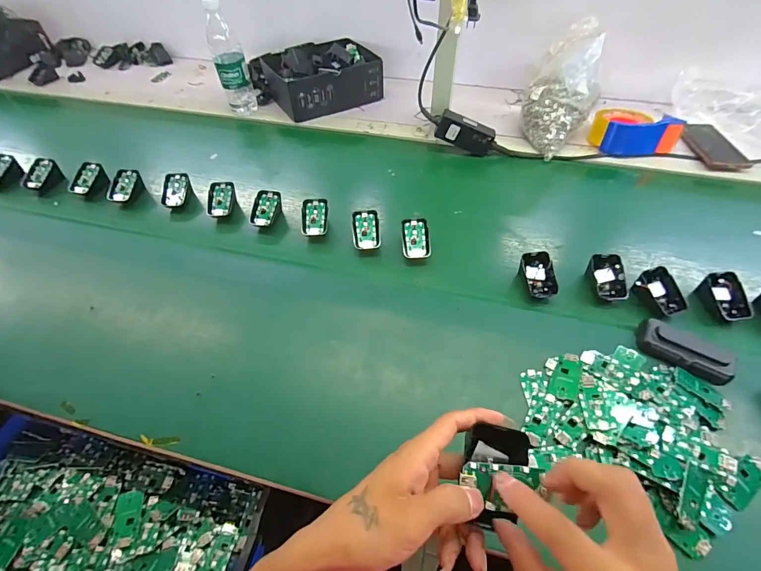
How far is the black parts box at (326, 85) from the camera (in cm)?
89.2
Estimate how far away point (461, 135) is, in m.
0.736
